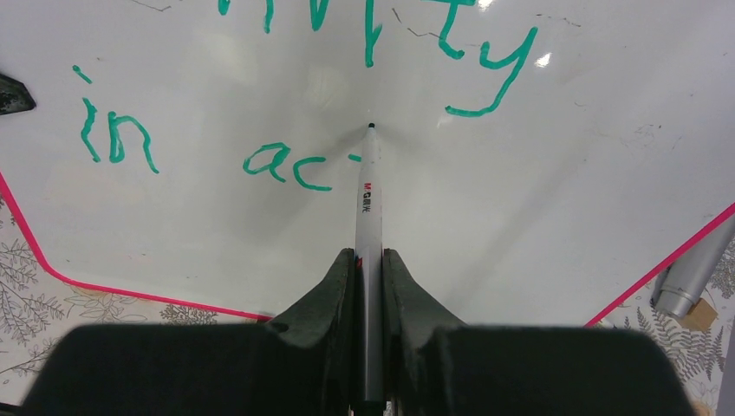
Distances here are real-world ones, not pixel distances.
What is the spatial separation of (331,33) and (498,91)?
0.262ft

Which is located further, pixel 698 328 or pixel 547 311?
pixel 698 328

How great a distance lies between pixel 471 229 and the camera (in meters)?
0.231

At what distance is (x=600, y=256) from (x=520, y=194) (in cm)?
8.3

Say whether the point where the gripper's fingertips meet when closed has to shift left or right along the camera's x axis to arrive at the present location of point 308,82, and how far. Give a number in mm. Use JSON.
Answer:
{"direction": "left", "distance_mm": 28}

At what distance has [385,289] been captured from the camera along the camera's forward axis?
0.104 meters

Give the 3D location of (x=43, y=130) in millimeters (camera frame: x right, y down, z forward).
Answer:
(-172, -43, 195)

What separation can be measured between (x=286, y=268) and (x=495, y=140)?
0.531ft

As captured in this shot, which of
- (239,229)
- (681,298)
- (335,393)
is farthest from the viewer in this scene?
(681,298)

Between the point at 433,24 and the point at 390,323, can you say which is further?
the point at 433,24

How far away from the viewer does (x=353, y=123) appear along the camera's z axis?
0.186 m

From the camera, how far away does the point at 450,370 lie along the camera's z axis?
3.5 cm

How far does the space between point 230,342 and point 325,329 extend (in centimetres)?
4.1

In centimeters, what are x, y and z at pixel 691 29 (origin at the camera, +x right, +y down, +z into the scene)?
(13.3, -7.6, 15.4)

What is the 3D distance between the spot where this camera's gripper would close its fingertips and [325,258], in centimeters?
11.1

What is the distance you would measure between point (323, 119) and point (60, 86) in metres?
0.127

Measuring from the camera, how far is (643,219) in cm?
22.2

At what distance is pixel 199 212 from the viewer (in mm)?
231

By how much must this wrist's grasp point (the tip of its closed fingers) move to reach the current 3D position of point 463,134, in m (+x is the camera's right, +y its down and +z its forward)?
(0.047, -0.057, 0.038)

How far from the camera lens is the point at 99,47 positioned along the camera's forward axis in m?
0.165

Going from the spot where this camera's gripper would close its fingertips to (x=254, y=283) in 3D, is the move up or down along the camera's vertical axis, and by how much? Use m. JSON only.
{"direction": "down", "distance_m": 0.035}

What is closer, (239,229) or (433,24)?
(433,24)

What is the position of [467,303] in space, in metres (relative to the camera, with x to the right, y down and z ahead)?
(0.073, 0.069, 0.284)

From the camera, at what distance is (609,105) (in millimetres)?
176

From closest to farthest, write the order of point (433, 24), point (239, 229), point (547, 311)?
point (433, 24)
point (239, 229)
point (547, 311)

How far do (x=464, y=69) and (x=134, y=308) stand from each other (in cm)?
31.3

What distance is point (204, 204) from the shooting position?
0.742 ft
